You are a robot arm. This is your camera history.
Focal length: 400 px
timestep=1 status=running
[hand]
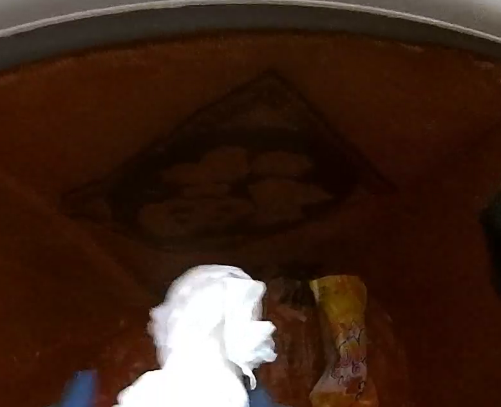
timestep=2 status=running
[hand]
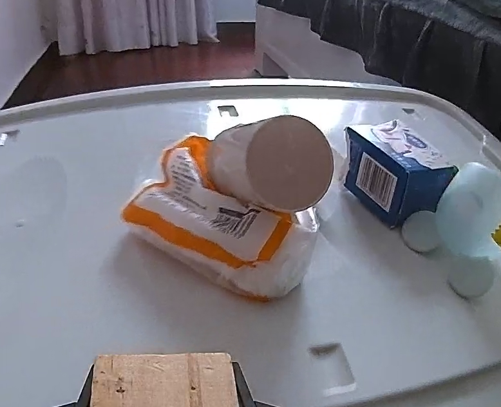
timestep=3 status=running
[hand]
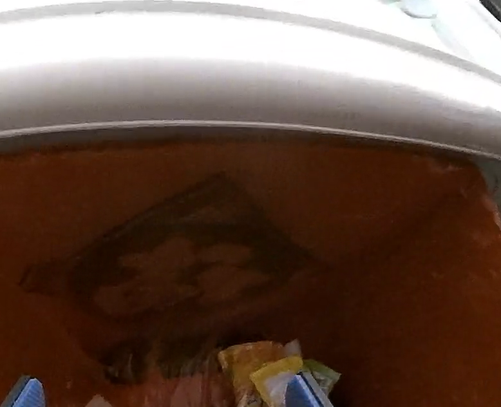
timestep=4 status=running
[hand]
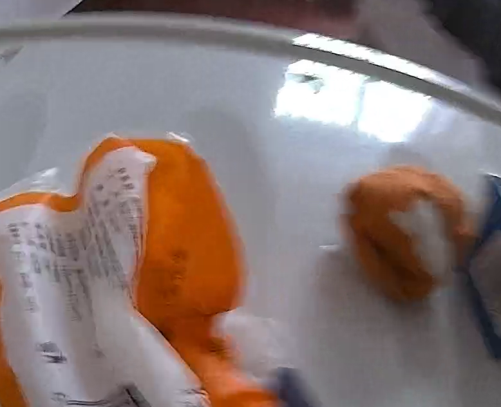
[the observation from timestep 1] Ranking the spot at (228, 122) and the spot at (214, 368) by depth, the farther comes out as the spot at (228, 122).
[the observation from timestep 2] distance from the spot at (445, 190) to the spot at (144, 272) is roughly 0.214 m
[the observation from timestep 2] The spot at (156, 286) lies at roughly 0.218 m from the camera.
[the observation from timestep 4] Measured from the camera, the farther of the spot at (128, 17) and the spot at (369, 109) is the spot at (128, 17).
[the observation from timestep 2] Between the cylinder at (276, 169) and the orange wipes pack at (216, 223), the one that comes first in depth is the cylinder.
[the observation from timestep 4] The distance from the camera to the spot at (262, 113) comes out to 0.225 m.
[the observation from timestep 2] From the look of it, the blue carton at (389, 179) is 0.275 m from the camera.
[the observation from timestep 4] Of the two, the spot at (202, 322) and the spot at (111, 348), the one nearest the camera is the spot at (111, 348).
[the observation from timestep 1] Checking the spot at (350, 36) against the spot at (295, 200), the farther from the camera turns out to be the spot at (295, 200).
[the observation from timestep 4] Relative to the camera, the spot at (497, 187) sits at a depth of 0.158 m.
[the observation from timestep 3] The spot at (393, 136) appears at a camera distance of 0.173 m.
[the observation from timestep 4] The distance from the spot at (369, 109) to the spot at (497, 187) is 0.115 m.
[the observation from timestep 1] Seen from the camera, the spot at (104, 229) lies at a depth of 0.259 m.
